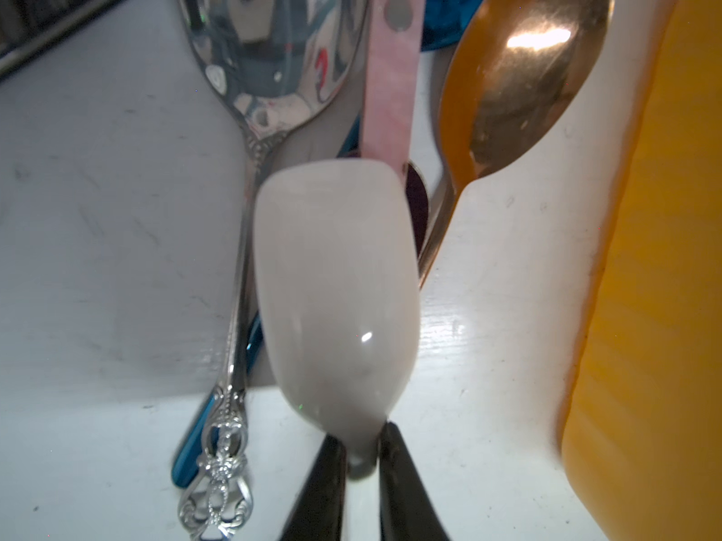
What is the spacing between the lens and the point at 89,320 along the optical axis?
0.093 meters

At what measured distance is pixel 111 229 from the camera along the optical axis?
87 mm

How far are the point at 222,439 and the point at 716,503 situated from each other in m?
0.147

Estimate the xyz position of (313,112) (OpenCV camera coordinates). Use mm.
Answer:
(-13, -41, 84)

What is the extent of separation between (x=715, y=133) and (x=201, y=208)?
0.144 metres

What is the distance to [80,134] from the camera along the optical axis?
7.9cm

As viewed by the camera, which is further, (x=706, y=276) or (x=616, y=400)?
(x=616, y=400)

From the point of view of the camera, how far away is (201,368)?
104 mm

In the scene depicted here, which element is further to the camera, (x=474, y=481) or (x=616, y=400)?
(x=474, y=481)

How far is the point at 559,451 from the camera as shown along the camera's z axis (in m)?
0.149

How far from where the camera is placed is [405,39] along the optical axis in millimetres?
70

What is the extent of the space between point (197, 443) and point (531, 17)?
0.160m

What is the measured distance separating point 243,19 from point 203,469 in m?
0.136

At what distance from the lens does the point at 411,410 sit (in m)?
0.126

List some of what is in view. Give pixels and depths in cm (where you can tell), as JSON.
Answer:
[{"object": "silver ornate spoon", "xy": [275, 56], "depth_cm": 7.7}, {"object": "white spoon", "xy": [336, 291]}, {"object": "copper spoon", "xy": [510, 93], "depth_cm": 8.3}]

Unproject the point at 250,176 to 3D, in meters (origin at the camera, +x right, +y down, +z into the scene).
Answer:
(-0.033, -0.026, 0.089)

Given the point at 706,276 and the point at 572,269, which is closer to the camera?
the point at 706,276

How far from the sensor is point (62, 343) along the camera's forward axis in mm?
93
